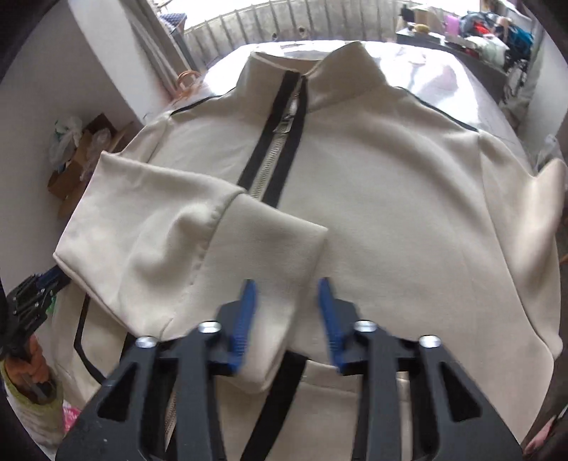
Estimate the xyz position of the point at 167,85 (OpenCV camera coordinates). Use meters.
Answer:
(-0.630, -0.758, 0.801)

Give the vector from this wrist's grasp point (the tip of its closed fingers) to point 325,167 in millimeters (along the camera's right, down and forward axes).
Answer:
(24, -82, 18)

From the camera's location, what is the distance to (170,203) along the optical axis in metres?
0.138

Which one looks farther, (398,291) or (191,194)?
(191,194)

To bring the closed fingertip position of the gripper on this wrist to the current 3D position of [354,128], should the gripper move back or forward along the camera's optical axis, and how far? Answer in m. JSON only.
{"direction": "forward", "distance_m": 0.026}

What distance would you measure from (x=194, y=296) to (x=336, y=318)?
0.073 metres

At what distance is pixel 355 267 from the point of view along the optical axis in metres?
0.111

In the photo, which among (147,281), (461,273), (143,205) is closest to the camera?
(461,273)

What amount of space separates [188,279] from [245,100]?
0.179 meters

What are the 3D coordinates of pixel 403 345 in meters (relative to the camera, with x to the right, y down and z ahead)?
(0.042, 0.041, 0.065)

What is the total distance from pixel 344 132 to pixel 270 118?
2.78 inches

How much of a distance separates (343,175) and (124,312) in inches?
6.80

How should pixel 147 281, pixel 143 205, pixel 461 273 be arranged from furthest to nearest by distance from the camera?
pixel 143 205
pixel 147 281
pixel 461 273

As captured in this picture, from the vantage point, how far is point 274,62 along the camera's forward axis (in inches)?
6.36

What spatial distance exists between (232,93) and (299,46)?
215mm

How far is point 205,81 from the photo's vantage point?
0.277 meters

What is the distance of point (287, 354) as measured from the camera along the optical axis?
0.310ft

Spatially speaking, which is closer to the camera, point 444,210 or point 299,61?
point 444,210

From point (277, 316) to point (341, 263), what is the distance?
0.044 metres

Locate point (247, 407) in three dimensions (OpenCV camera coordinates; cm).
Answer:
(-2.1, 8.8, 8.3)

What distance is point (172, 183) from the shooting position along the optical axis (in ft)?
0.463

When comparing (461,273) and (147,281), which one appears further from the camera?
(147,281)

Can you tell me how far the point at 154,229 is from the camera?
0.133 meters

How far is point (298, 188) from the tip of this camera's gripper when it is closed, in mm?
68

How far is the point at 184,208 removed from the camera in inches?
4.94

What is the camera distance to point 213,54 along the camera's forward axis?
146.3cm

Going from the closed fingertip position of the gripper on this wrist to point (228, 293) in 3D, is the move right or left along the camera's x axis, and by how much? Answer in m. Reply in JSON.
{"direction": "left", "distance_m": 0.032}
